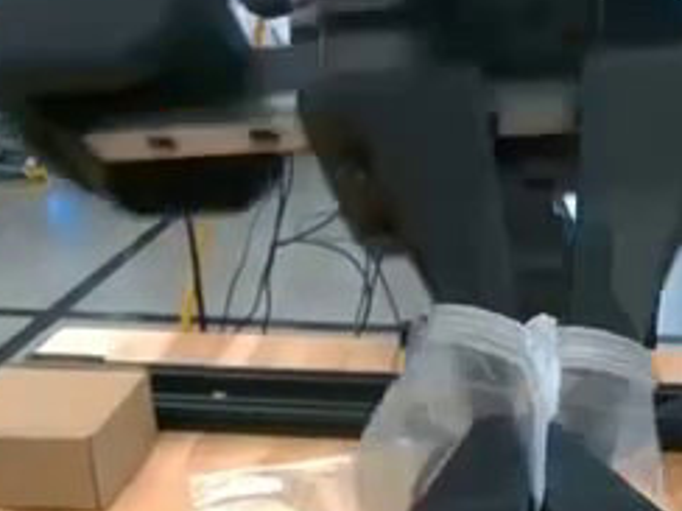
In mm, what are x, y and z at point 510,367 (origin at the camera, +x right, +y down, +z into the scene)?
(22, 14, 114)

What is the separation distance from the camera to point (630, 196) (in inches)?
5.44

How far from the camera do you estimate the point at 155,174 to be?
19.5cm

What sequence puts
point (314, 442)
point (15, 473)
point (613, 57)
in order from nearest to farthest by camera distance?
point (613, 57) → point (15, 473) → point (314, 442)

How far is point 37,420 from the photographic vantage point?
1.916ft

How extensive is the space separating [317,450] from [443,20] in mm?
505

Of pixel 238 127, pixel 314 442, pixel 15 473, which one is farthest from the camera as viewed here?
pixel 314 442

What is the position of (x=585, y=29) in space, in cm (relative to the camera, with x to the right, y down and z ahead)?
(4.1, -3.8, 15.2)

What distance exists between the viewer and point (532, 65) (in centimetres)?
15.4

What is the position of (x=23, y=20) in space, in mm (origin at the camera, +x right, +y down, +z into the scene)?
(-52, -39, 158)

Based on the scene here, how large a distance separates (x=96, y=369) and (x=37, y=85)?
52.1 cm

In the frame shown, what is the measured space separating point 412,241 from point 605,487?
6.9 centimetres

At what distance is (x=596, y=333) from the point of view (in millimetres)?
130

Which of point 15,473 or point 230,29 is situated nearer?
point 230,29

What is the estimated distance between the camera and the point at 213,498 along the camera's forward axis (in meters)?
0.576

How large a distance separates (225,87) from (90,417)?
1.480ft

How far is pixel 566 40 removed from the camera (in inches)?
6.00

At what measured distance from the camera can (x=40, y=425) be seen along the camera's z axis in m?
0.576

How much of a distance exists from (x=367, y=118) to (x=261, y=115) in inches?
1.14

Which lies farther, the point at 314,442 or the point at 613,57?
the point at 314,442

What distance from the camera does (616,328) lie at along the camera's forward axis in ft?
0.433

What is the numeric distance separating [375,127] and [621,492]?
0.083 meters
